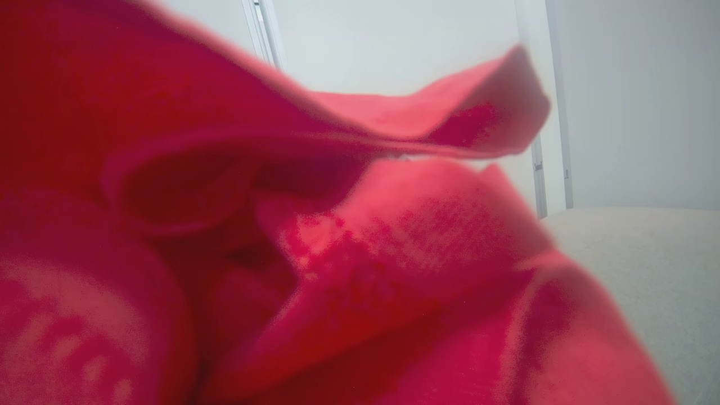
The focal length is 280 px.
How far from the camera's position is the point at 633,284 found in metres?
0.339

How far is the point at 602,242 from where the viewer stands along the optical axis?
0.440 m

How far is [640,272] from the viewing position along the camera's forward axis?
0.361 meters
